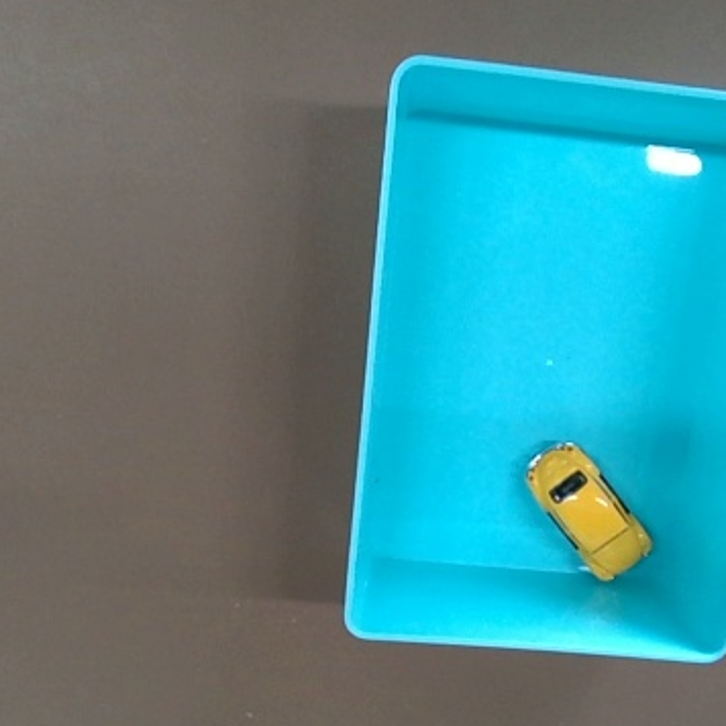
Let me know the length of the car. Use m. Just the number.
0.104
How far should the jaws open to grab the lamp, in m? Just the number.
No lamp in this image
